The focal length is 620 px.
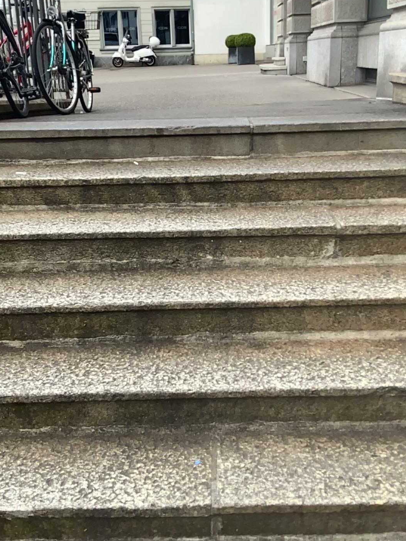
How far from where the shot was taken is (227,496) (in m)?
1.82

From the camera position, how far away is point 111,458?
1.97 meters

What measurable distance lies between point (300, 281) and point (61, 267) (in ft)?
3.21

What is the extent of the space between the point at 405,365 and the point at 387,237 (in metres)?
0.71

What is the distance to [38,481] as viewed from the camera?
1.90 m

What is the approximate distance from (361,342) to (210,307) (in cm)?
58

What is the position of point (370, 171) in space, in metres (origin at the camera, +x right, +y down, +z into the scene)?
(0.79, -0.47, 2.88)

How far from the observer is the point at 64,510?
184 centimetres

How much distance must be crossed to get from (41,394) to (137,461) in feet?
1.39

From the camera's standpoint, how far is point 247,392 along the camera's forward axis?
2101mm

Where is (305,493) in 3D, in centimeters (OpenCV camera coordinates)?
(30, 64, 181)

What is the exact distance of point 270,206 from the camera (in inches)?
110

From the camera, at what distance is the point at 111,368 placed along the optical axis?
221cm

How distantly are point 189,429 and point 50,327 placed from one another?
71 centimetres

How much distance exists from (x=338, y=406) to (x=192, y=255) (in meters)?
0.89

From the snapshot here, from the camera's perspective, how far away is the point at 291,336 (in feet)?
7.54

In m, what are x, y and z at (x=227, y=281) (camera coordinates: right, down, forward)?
(0.10, 0.04, 2.43)

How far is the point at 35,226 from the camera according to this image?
8.83ft
